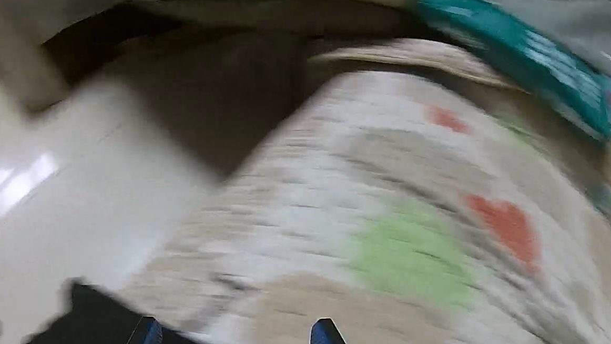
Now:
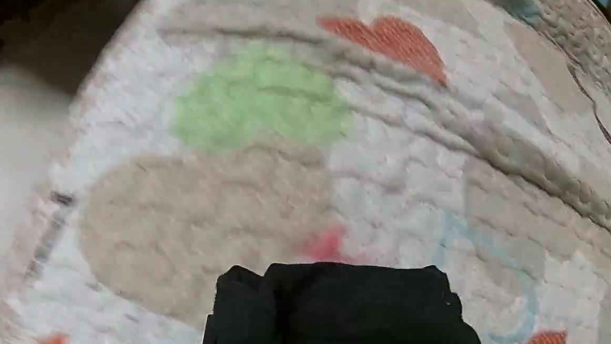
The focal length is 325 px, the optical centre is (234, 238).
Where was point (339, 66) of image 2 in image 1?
[472, 245]
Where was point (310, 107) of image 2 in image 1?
[447, 277]
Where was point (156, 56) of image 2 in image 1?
[336, 182]
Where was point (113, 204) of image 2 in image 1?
[283, 311]
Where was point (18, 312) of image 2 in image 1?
out of view
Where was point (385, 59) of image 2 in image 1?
[503, 247]
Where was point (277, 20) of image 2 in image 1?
[436, 186]
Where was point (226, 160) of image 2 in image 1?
[384, 305]
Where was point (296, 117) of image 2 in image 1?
[437, 283]
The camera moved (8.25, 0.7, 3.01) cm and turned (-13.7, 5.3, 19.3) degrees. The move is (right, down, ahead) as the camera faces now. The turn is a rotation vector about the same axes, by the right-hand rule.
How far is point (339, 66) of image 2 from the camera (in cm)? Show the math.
Match in image 1: (472, 245)
Lens distortion: too large to triangulate
Estimated depth ~ 17.2 cm
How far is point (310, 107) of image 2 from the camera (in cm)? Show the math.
Match in image 1: (447, 277)
Lens distortion: too large to triangulate
Estimated depth ~ 17.1 cm
